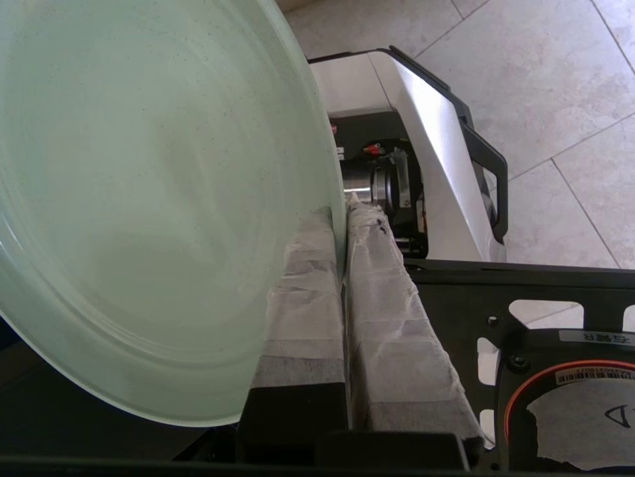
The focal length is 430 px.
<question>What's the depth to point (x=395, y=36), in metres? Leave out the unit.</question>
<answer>0.887</answer>
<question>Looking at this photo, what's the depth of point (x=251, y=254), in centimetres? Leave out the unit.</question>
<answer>18.4</answer>
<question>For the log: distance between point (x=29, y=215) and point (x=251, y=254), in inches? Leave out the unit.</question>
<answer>4.4</answer>
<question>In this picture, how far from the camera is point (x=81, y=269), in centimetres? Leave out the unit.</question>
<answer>20.8</answer>
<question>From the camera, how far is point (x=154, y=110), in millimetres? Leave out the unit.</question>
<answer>177</answer>
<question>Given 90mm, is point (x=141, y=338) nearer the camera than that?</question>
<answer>nope</answer>
